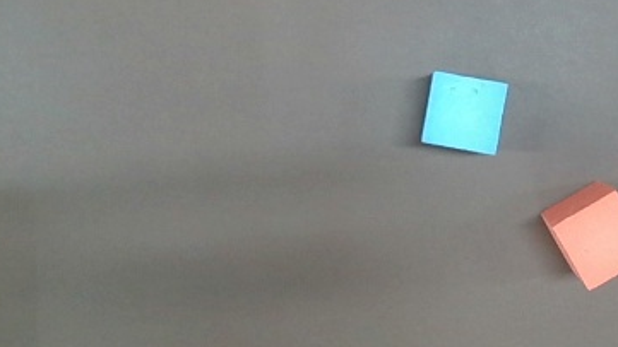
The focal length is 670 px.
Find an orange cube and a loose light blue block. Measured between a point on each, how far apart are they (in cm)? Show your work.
Orange cube: pixel (596, 233), depth ≈ 53.9 cm
Loose light blue block: pixel (464, 111), depth ≈ 53.7 cm
Difference across the image ≈ 14.6 cm
Depth difference = 53.9 - 53.7 = 0.2 cm
Total distance = sqrt(difference across the image^2 + depth difference^2) = sqrt(14.6^2 + 0.2^2) = 14.6 cm
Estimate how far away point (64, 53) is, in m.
0.597
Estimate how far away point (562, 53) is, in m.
0.589
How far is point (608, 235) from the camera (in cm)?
53.9
